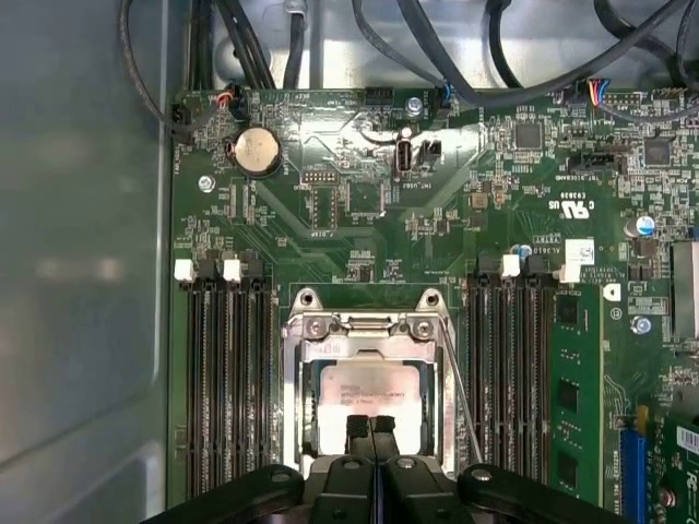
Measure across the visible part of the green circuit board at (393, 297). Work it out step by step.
Physical span ≈ 22.3 cm
Edges: (172, 294), (671, 303)
Span in the image = √((671 - 172)² + (303 - 294)²) = 499 px
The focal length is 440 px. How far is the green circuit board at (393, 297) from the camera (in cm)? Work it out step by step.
Depth = focal length · physical span / span in the image = 440 · 22.3 / 499 = 19.7 cm
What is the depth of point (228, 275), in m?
0.18
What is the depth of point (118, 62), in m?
0.16
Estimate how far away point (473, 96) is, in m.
0.18
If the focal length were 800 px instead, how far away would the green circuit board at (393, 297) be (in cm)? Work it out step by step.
Depth = focal length · physical span / span in the image = 800 · 22.3 / 499 = 35.8 cm
